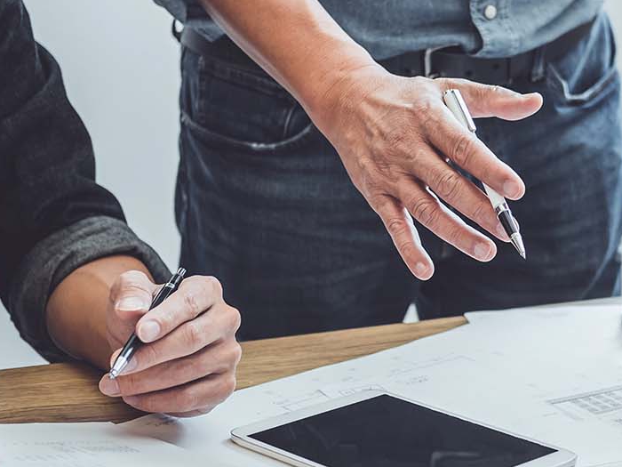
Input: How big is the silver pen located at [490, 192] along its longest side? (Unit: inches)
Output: 5.0 inches
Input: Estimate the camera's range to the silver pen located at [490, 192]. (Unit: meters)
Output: 1.108 meters
